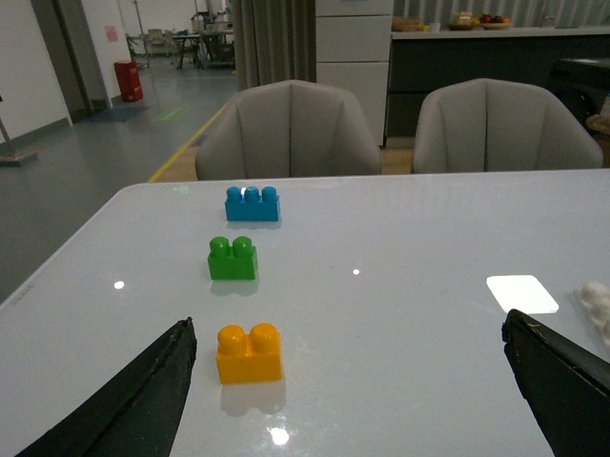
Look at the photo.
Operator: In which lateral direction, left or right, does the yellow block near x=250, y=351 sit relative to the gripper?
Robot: Left
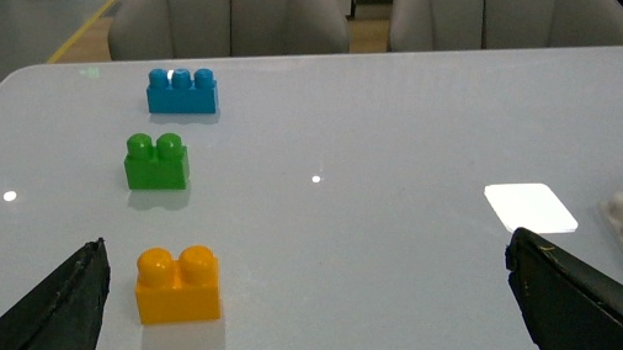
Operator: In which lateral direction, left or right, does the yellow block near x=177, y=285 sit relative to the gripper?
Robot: Left
